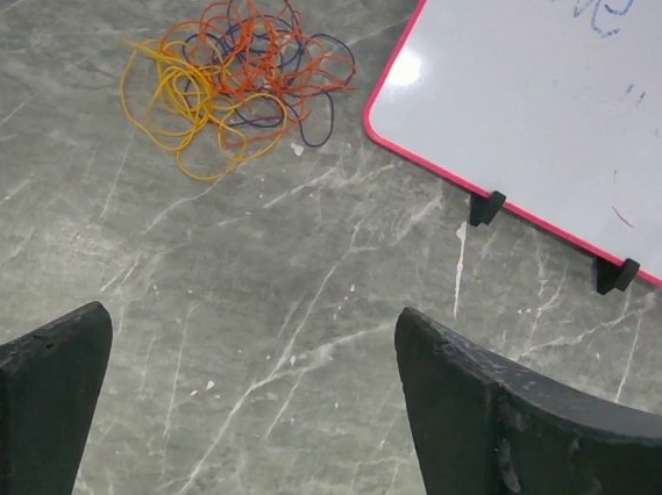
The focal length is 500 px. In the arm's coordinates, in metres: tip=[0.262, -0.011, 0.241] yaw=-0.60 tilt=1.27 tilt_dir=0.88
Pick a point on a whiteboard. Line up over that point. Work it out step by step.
Whiteboard: at (569, 92)
Where the gripper would land: (165, 389)
Offset right in the picture ≈ 0.321 m
Offset up in the picture ≈ 0.261 m
Picture right, in the arm's axes = (cos(yaw), sin(yaw)) = (cos(-0.60), sin(-0.60)) = (0.825, -0.565)
Picture up, in the arm's axes = (-sin(yaw), cos(yaw)) = (0.565, 0.825)
Move = offset right * picture right + offset up * picture up = 0.321 * (0.825, -0.565) + 0.261 * (0.565, 0.825) = (0.412, 0.034) m
Target = tip + move = (0.262, -0.011) + (0.412, 0.034) = (0.674, 0.023) m
Distance to move = sqrt(0.412^2 + 0.034^2) = 0.413 m
Lined up to begin with (within 0.02 m)? 0.413 >= 0.02, so no
